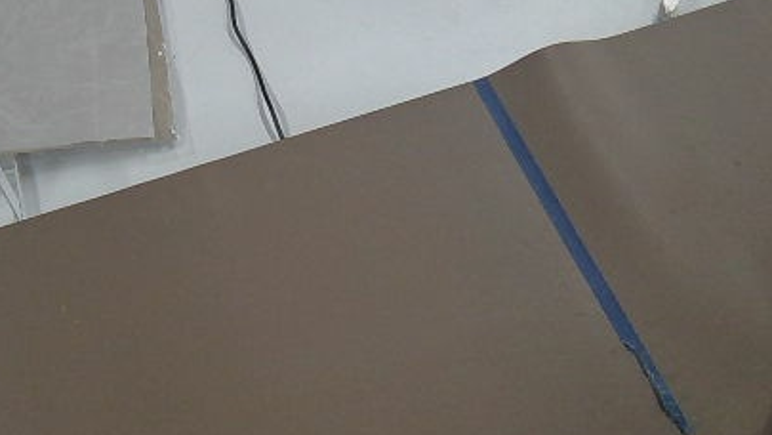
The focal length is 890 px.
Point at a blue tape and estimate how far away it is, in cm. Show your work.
Location: (532, 170)
Edge pixels: (480, 81), (686, 434)
Span in the image = √((686 - 480)² + (434 - 81)²) = 409 px
Actual span ≈ 25.2 cm
Depth = focal length × actual span / span in the image = 890 × 25.2 / 409 = 54.8 cm
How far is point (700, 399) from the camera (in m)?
0.485
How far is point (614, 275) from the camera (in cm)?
51.8
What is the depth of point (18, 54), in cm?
72.0
